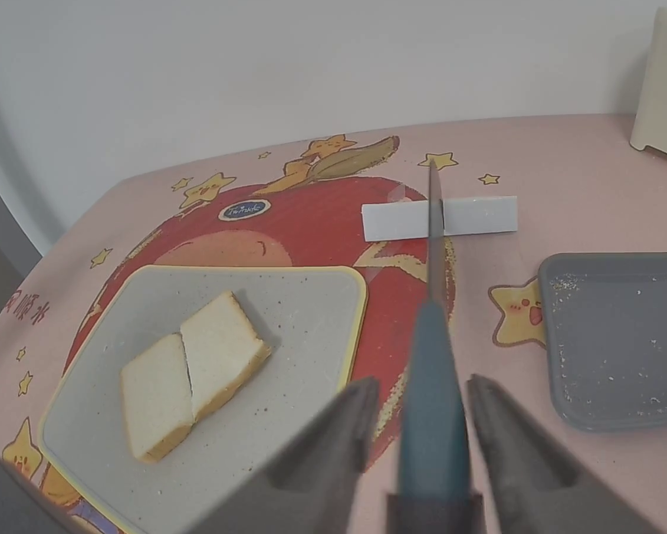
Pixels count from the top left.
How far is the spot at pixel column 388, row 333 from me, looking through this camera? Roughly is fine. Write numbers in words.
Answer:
seven inches
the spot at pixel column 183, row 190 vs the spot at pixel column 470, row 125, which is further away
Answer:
the spot at pixel column 183, row 190
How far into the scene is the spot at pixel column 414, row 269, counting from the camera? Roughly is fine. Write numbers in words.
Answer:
eight inches
